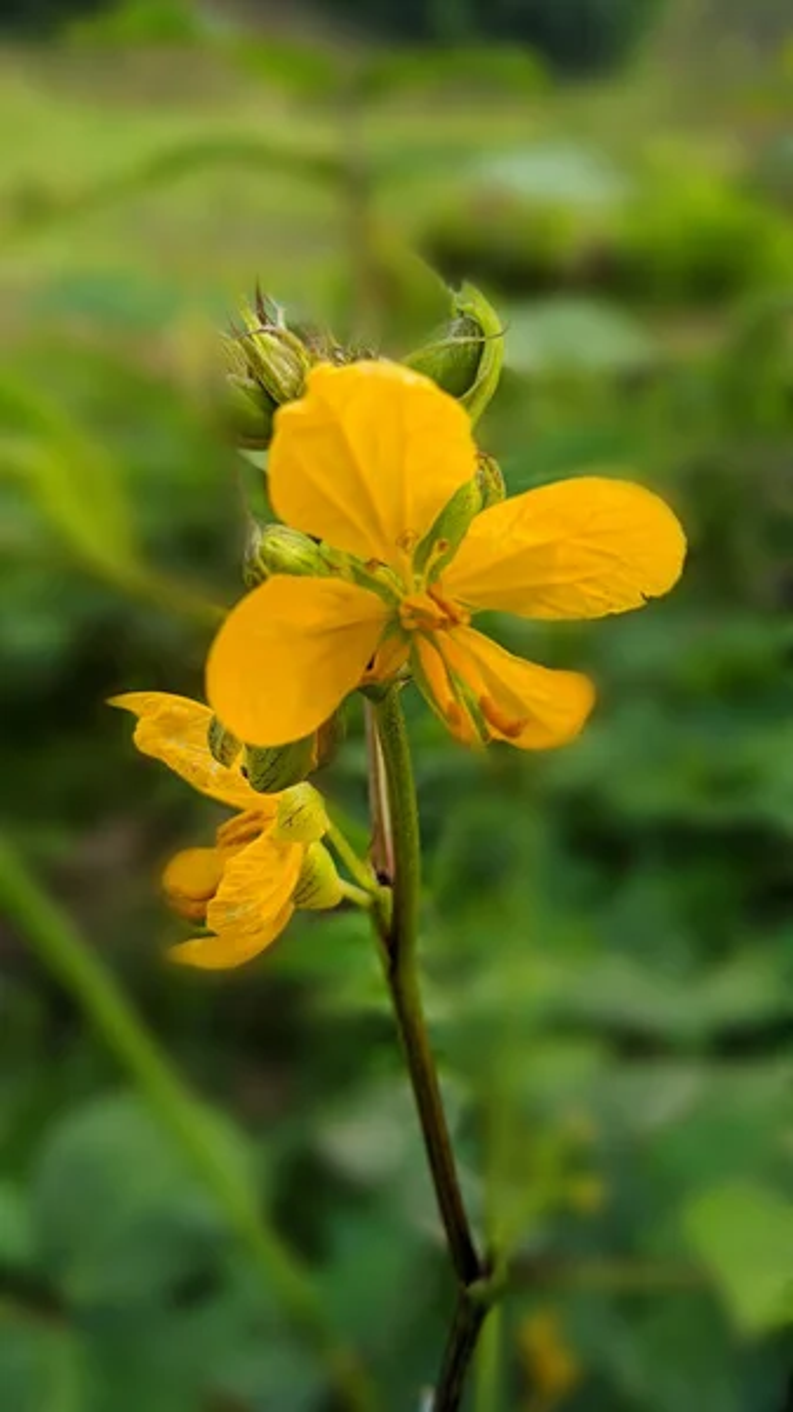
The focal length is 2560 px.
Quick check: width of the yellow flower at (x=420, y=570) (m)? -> Roughly 0.03 m.
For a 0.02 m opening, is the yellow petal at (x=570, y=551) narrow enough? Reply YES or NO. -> YES.
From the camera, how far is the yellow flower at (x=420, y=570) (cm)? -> Roughly 19 cm.
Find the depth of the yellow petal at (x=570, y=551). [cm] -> Roughly 18 cm.
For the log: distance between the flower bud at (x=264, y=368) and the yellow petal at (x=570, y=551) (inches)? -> Roughly 1 in.
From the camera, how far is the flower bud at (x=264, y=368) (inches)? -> Roughly 7 in.
